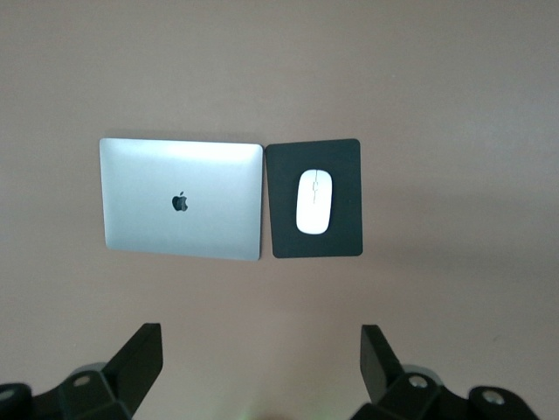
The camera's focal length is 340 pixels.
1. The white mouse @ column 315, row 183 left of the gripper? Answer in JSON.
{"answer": false}
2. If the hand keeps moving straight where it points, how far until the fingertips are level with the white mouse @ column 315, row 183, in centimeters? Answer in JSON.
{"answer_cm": 43.2}
